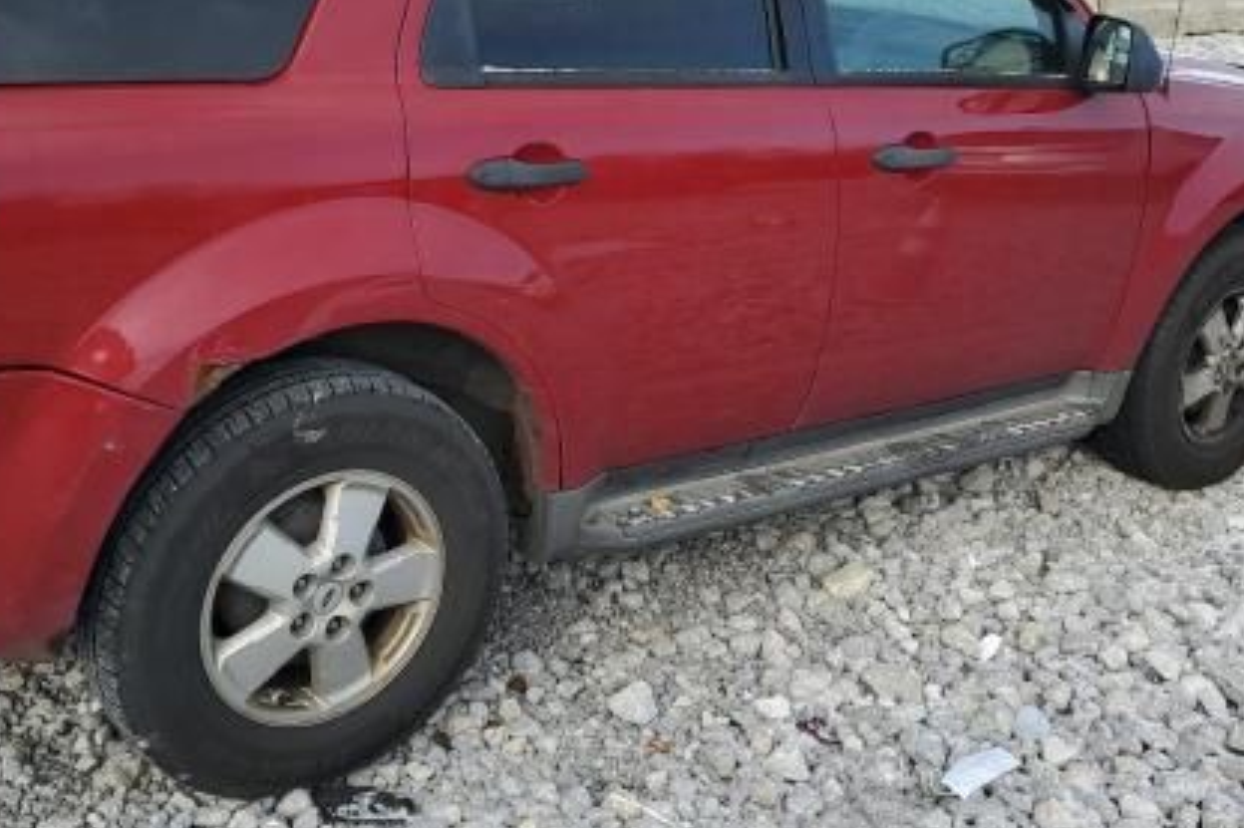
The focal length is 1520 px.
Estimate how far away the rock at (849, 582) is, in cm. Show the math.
Edge pixels: (826, 593), (872, 568)
True span ≈ 13.2 cm
Apparent span = √((872 - 826)² + (593 - 568)²) = 52 px
Depth = focal length × true span / apparent span = 1520 × 13.2 / 52 = 385.8 cm
